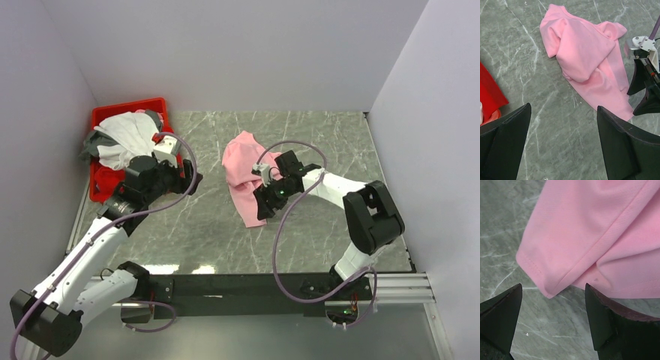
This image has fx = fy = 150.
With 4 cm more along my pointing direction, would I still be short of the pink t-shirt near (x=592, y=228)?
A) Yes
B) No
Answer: B)
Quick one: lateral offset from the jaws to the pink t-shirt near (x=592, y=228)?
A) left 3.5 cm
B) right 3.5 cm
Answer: B)
